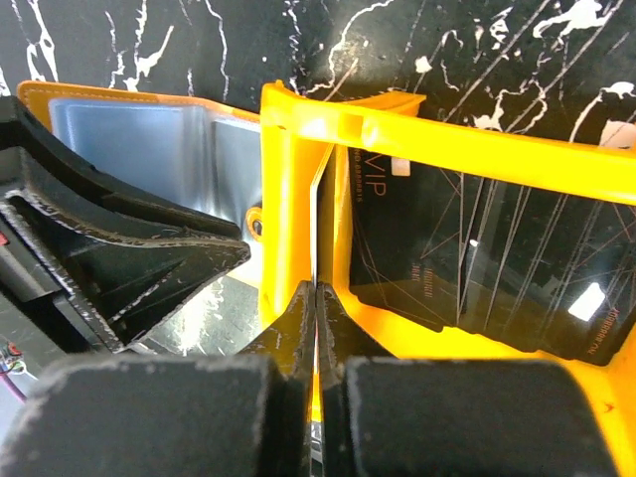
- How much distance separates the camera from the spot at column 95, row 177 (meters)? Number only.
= 0.165
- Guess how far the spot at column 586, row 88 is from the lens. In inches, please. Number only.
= 5.6
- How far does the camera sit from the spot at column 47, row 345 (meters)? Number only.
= 0.148
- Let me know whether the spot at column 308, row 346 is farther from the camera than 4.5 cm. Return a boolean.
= true
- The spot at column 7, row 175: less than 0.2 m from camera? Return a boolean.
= true
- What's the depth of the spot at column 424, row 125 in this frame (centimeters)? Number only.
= 10.9
